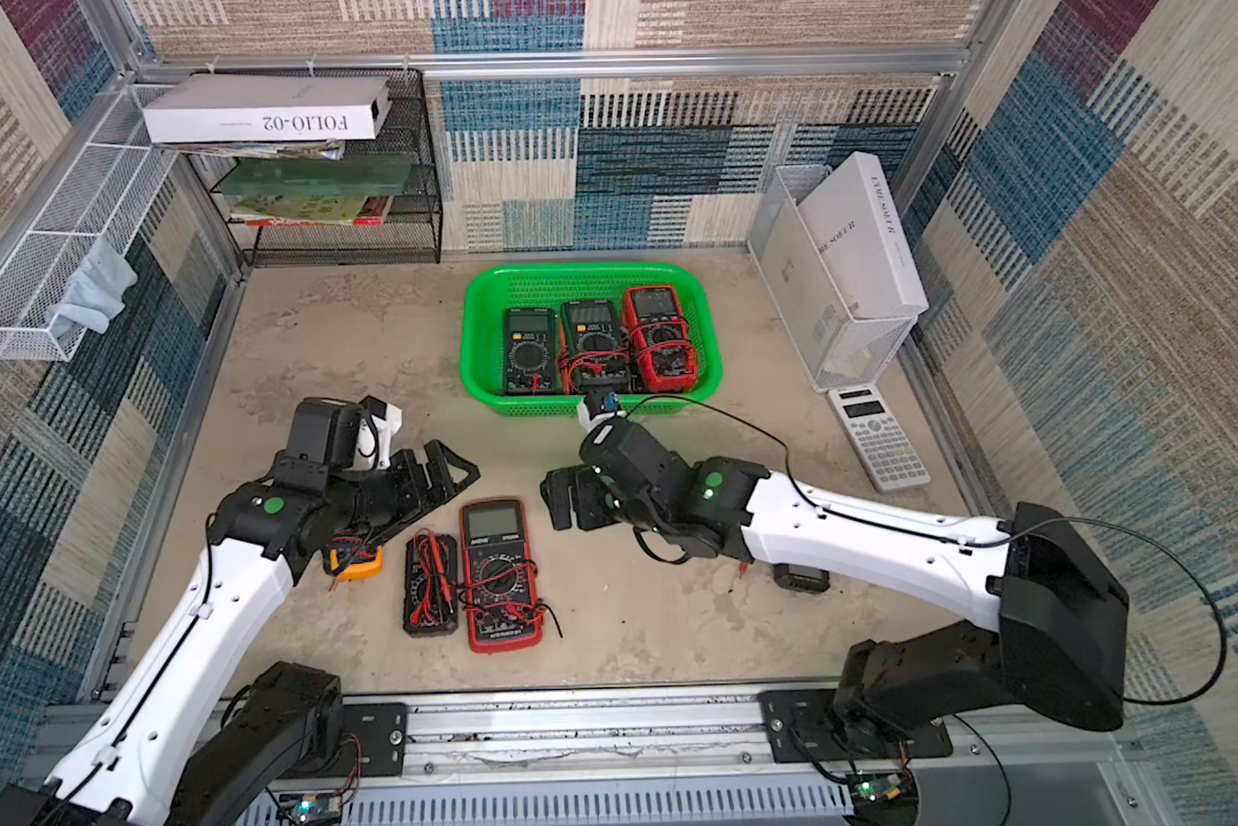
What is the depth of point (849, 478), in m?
0.945
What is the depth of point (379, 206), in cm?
104.1
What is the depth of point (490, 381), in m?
1.046
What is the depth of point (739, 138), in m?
1.099
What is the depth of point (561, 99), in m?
1.033
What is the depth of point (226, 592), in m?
0.490
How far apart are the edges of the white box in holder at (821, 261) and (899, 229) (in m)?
0.117
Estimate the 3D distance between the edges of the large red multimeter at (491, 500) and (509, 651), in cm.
18.6
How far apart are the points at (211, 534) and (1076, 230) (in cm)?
99.2
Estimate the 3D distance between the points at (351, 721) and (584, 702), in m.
0.270
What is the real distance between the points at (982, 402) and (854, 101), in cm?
49.5
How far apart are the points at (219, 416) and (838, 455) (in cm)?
93.8
